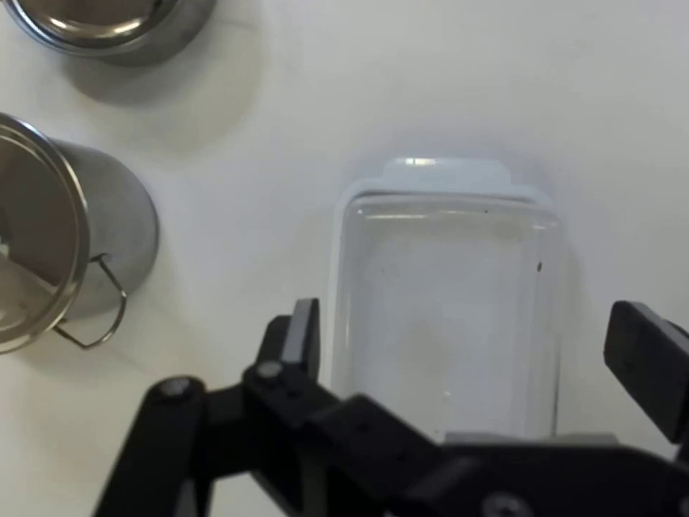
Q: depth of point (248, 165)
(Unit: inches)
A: ~10.4 in
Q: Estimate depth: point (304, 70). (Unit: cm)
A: ~25.9 cm
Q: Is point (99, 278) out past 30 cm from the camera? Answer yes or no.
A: No
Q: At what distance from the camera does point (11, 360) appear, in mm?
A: ~290 mm
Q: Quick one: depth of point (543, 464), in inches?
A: ~3.6 in
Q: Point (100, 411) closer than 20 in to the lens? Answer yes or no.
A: Yes
